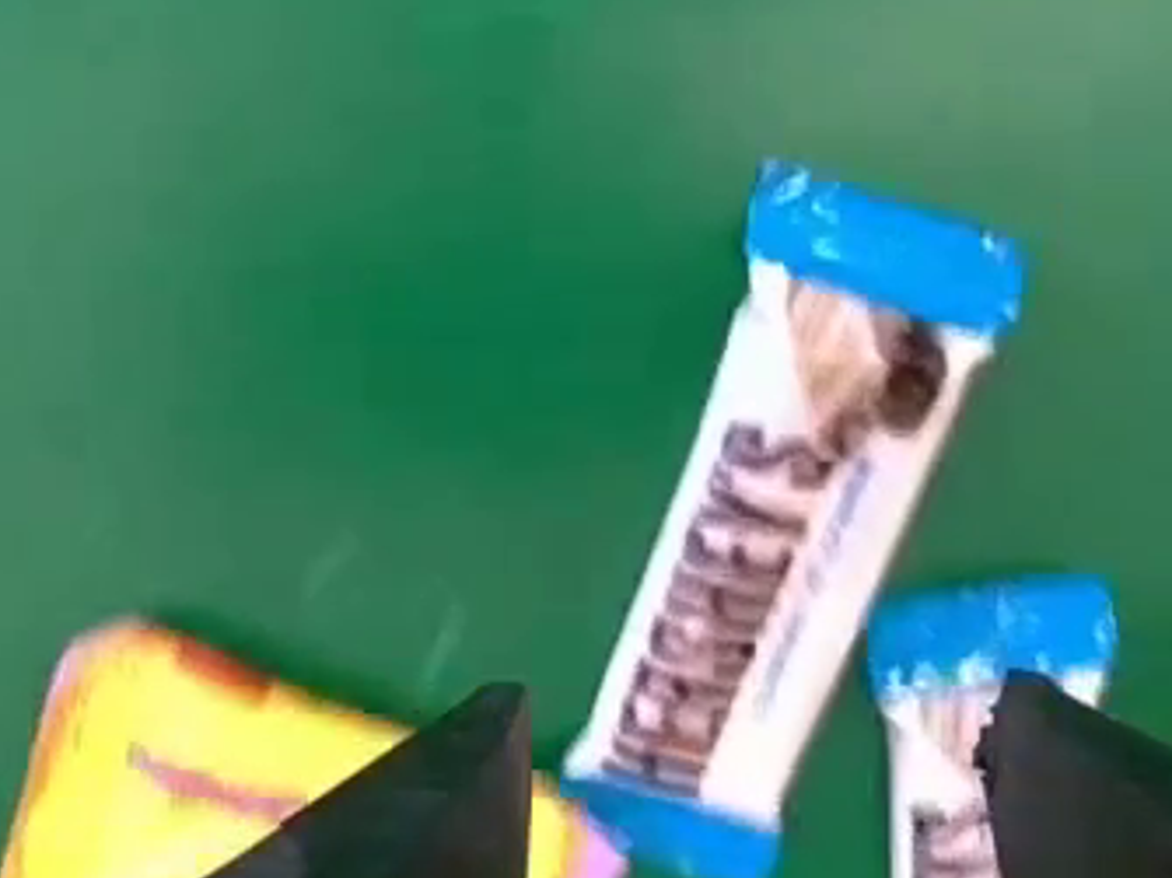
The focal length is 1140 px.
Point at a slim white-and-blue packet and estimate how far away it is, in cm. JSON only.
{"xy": [879, 299], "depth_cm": 13.0}
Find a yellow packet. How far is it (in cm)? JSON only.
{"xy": [190, 746], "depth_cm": 14.4}
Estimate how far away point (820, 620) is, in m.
0.145
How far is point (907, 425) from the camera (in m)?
0.135
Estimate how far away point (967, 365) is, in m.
0.134
